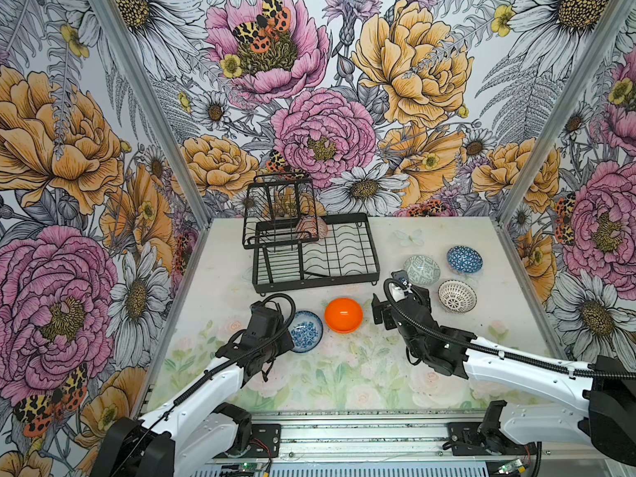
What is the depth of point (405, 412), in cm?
81.9
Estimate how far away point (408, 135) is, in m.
1.013
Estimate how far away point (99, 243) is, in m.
0.730
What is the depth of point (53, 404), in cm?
61.6
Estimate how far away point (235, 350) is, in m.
0.626
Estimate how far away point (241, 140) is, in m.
1.013
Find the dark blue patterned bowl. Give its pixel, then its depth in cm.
(465, 259), 109.0 cm
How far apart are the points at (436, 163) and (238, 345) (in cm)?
85.3
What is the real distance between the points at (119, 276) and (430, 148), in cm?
98.3
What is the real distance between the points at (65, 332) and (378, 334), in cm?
73.4
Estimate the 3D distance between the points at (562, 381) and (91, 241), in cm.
94.2
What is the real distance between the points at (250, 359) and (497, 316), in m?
0.748
